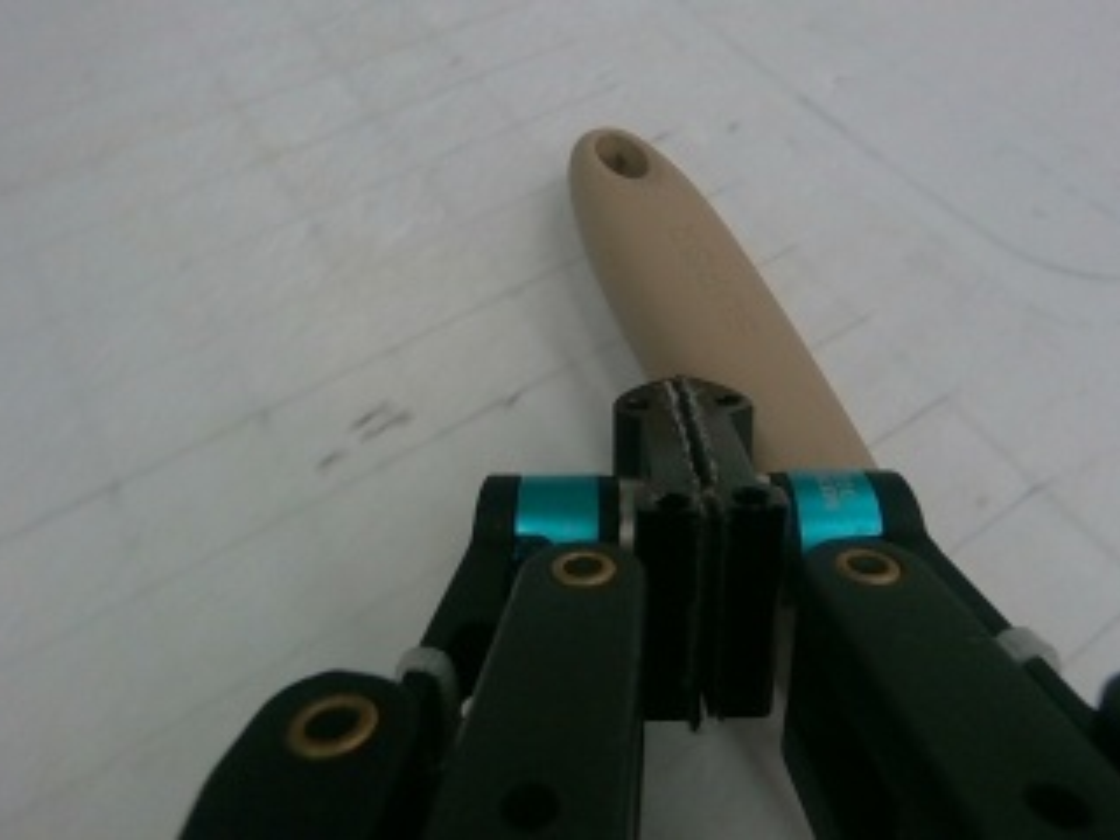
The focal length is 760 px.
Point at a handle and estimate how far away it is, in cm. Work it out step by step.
Location: (708, 330)
Edge pixels: (638, 360), (761, 278)
Apparent size = sqrt((761 - 638)^2 + (360 - 278)^2) = 148 px
Real size ≈ 2.0 cm
Depth = focal length * real size / apparent size = 760 * 2.0 / 148 = 10.3 cm
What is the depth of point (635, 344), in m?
0.114
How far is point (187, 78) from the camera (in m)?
0.169
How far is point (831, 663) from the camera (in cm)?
6.2
